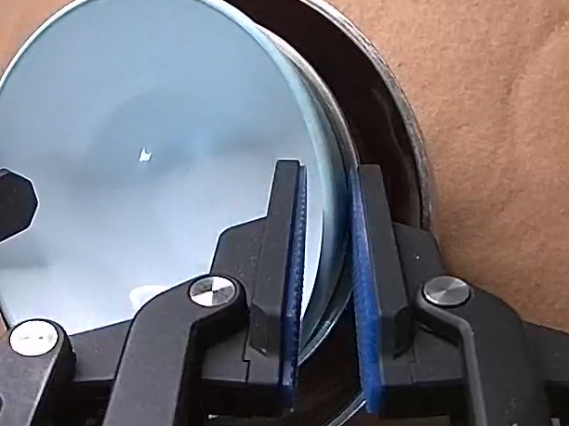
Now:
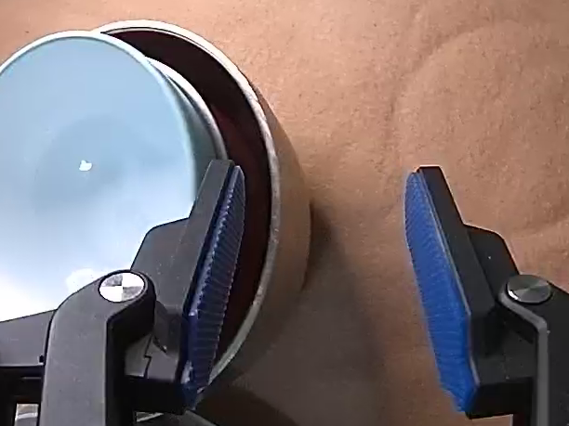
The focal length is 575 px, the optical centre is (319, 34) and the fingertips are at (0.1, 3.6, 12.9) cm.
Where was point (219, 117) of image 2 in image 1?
[339, 97]
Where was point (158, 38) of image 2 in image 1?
out of view
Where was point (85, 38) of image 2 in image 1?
out of view
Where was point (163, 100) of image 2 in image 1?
[276, 75]
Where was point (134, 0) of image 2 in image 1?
out of view
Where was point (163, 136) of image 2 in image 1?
[261, 115]
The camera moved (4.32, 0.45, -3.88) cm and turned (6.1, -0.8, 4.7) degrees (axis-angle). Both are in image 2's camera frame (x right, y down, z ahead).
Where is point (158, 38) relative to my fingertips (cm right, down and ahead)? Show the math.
In image 1: out of view, so can't triangulate
Depth by eye ≈ 19.7 cm
Right of the camera ≈ -5.7 cm
Down from the camera ≈ 0.1 cm
Offset = (right, down, depth) - fingertips = (-5.7, 0.1, 19.7) - (0.1, 3.6, 12.9) = (-5.8, -3.5, 6.8) cm
Between the fingers? no
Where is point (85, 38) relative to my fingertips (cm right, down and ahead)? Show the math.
In image 1: out of view, so can't triangulate
Depth by eye ≈ 17.2 cm
Right of the camera ≈ -7.5 cm
Down from the camera ≈ 0.1 cm
Offset = (right, down, depth) - fingertips = (-7.5, 0.1, 17.2) - (0.1, 3.6, 12.9) = (-7.6, -3.5, 4.3) cm
Between the fingers? no
